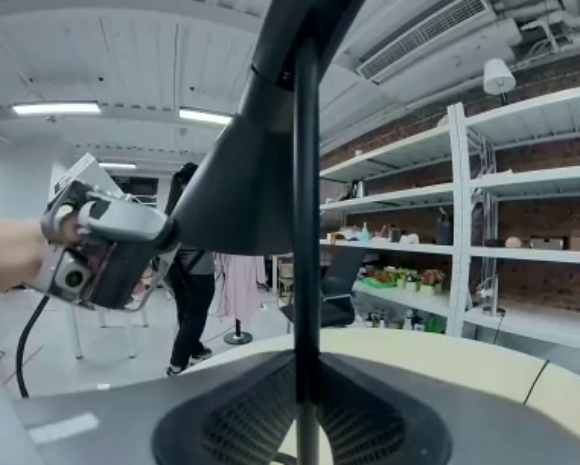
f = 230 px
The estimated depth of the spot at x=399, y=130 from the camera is 2.5 metres.
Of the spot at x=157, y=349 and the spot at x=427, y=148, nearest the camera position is the spot at x=427, y=148.
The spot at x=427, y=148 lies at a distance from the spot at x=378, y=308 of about 1.8 metres.
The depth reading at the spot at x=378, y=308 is 2.5 metres.
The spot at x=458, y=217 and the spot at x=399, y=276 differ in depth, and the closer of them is the spot at x=458, y=217.
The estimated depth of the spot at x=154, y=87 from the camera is 2.5 metres.
